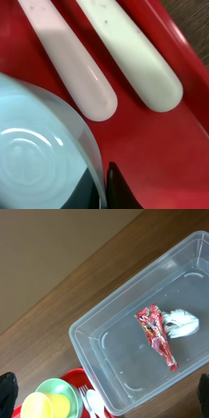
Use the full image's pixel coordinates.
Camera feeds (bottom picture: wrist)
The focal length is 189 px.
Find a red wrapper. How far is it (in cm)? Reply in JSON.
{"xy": [157, 334], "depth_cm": 37.3}
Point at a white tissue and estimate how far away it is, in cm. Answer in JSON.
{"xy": [182, 322], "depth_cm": 36.9}
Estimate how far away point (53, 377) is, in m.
0.471
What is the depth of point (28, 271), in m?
0.458
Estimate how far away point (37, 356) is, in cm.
50.5
